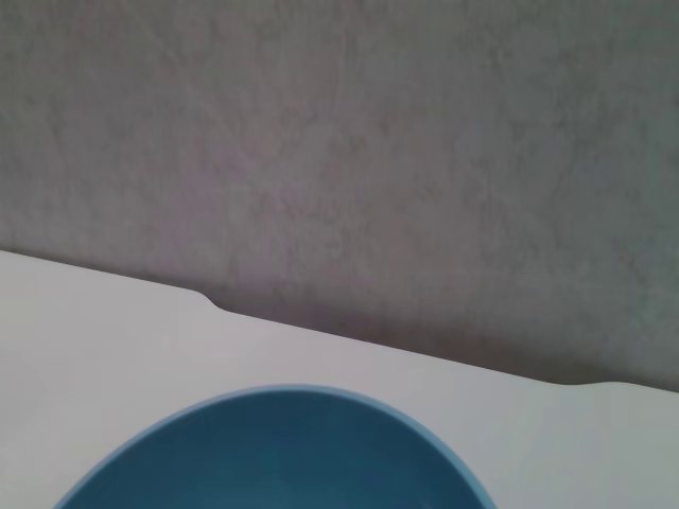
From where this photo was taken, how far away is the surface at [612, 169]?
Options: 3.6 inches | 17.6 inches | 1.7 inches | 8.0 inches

17.6 inches

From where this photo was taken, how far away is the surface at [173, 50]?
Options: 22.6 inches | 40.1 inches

22.6 inches

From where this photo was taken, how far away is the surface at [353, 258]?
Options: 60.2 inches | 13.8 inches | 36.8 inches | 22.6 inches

22.6 inches

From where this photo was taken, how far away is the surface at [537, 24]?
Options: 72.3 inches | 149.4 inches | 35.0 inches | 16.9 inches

16.9 inches

